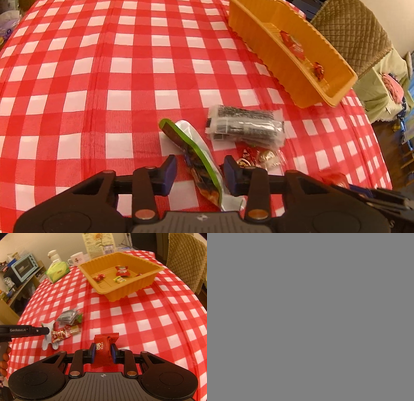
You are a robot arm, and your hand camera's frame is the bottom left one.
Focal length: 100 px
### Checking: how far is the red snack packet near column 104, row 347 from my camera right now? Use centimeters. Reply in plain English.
The depth is 13.1 cm.

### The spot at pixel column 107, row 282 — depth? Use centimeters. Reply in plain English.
I'd say 33.3 cm.

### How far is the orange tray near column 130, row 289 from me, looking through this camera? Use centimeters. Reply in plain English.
The camera is 25.0 cm from the orange tray near column 130, row 289.

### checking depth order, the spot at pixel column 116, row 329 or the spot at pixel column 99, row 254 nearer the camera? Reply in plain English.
The spot at pixel column 116, row 329, I think.

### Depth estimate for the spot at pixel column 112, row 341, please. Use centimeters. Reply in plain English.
14.6 cm or so.

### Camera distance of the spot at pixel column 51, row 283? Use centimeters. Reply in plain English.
The depth is 51.5 cm.

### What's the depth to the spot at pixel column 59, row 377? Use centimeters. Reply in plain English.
It's about 5.0 cm away.

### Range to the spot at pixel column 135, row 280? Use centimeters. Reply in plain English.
The camera is 20.2 cm from the spot at pixel column 135, row 280.

